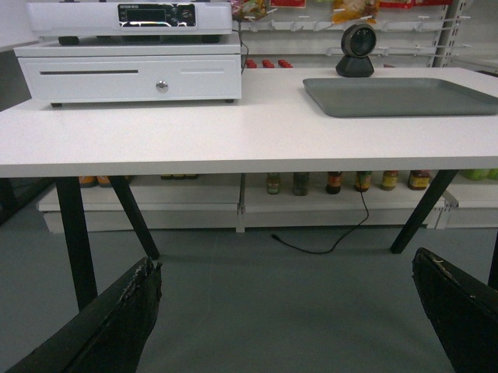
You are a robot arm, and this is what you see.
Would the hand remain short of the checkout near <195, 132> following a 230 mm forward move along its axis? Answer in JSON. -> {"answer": true}
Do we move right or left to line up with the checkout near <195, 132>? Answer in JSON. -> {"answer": "left"}
